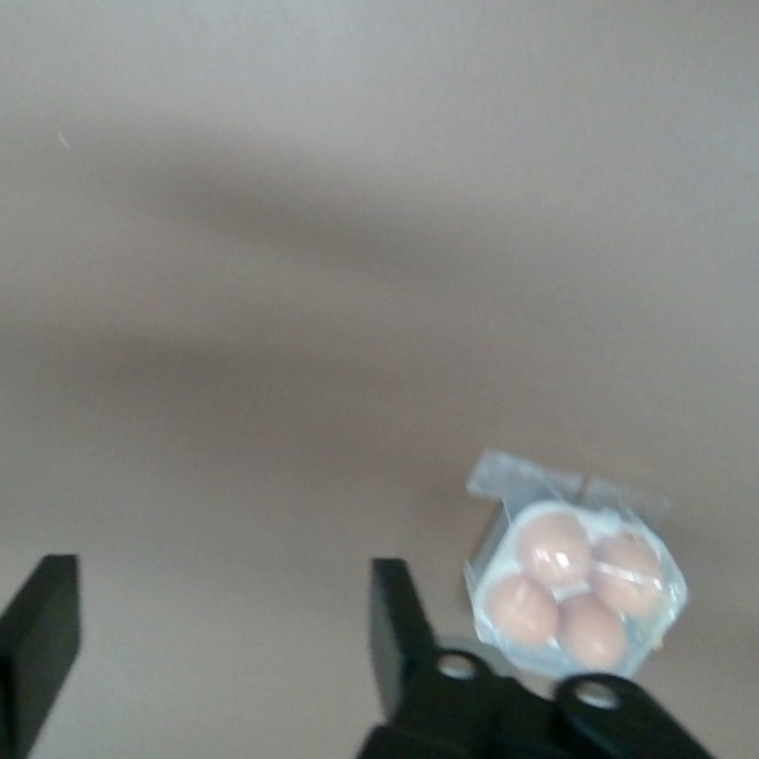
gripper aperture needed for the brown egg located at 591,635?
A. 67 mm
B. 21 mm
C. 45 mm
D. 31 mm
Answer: C
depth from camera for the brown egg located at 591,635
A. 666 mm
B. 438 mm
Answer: B
